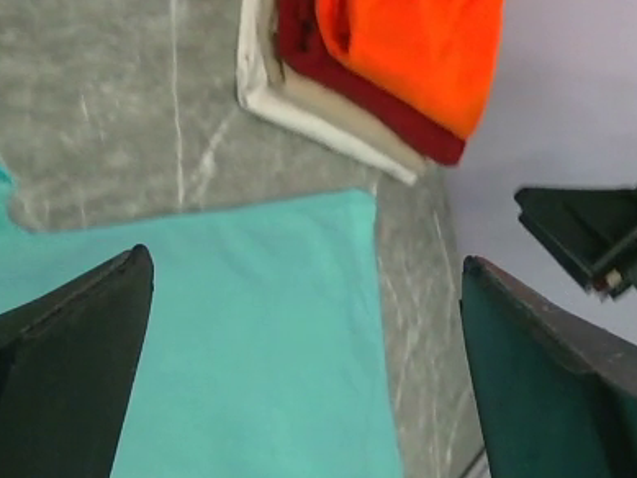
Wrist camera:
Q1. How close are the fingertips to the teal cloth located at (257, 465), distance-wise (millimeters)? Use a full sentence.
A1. The teal cloth lies roughly 410 millimeters from the fingertips.

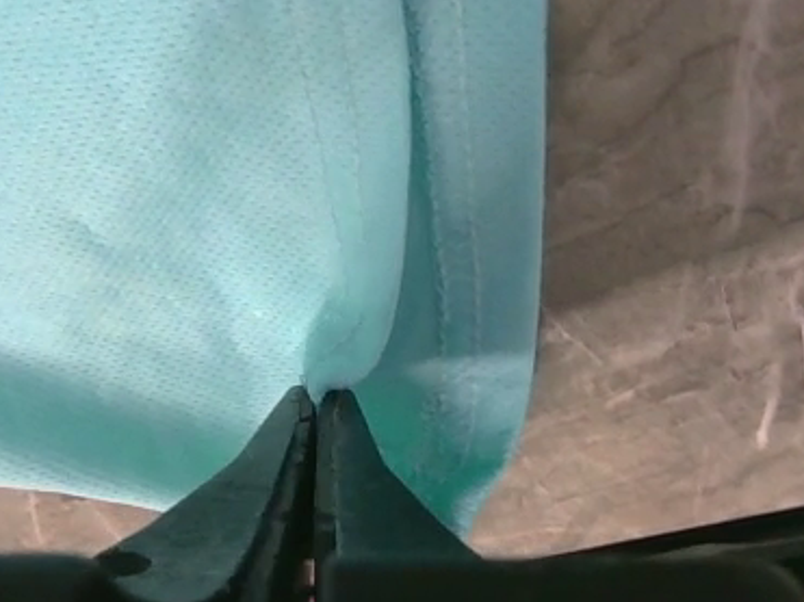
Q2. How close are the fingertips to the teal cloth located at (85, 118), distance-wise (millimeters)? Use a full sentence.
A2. The teal cloth lies roughly 62 millimeters from the fingertips.

